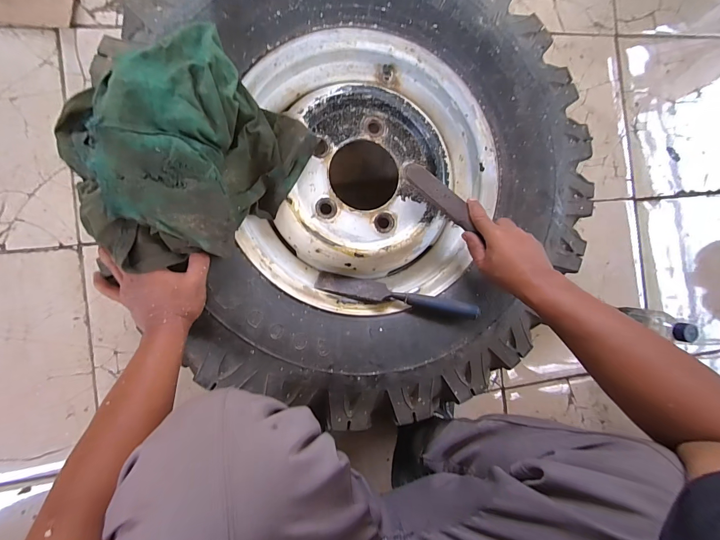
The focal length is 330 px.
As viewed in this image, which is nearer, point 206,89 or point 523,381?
point 206,89

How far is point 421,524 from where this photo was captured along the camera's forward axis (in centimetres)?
35.7

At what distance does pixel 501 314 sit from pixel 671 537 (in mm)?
316

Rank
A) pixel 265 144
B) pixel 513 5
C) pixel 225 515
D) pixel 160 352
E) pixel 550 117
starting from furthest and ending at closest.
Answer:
pixel 513 5
pixel 550 117
pixel 265 144
pixel 160 352
pixel 225 515

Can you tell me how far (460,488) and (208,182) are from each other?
1.480ft

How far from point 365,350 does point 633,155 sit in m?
0.854

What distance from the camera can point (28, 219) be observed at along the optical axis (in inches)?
23.17

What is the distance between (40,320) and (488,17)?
91.4 centimetres

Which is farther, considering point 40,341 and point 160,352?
point 40,341

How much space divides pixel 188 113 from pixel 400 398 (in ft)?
1.544

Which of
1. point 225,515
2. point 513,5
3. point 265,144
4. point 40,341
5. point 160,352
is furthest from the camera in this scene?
point 513,5

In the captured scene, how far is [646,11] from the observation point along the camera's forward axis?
2.684 ft

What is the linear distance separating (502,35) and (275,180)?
418 mm

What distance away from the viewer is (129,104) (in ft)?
1.205

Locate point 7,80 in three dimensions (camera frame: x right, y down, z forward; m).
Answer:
(-0.619, -0.333, 0.586)

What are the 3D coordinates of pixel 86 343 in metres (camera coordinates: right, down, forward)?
(-0.496, 0.133, 0.606)

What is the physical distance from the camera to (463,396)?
52.0 cm

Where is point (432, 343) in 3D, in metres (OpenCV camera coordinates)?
(0.108, 0.110, 0.500)

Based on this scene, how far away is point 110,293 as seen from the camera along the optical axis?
42.7 cm

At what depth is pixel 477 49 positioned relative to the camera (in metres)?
0.522

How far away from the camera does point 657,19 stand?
820 millimetres

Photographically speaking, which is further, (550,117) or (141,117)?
(550,117)

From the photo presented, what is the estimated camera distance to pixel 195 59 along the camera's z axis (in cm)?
40.9
